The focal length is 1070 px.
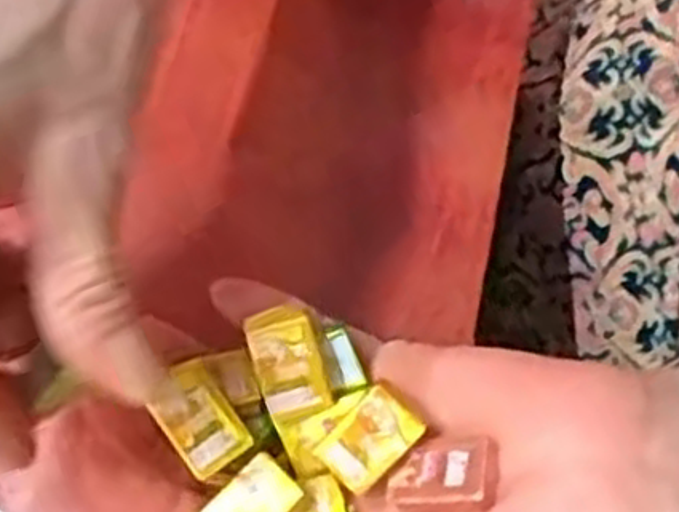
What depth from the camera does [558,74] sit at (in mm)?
411

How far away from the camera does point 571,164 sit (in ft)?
1.299

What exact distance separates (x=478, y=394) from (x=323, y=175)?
10.2 cm

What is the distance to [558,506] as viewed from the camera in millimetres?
250

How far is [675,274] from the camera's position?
368 millimetres

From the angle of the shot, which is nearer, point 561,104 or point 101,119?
point 101,119

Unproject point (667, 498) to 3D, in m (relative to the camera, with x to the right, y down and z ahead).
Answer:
(0.076, 0.056, 0.251)

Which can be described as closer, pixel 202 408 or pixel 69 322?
pixel 69 322

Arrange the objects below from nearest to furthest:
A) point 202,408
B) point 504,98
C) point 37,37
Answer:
point 37,37 → point 202,408 → point 504,98

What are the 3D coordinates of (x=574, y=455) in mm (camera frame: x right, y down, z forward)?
(56, 47, 257)

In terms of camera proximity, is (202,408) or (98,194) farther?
(202,408)

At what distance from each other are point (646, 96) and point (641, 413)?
0.503ft

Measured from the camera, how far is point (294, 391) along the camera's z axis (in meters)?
0.265

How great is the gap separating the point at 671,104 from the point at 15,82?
246mm

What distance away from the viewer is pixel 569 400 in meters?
0.265

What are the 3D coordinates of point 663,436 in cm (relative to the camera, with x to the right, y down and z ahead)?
(7.7, 4.3, 25.8)

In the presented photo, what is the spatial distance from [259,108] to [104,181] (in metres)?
0.142

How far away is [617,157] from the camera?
0.386 meters

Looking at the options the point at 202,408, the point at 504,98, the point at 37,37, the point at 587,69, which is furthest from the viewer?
the point at 587,69

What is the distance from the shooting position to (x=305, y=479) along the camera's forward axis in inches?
10.70

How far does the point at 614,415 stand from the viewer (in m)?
0.260

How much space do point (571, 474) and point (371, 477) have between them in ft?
0.156

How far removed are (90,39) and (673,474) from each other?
164mm
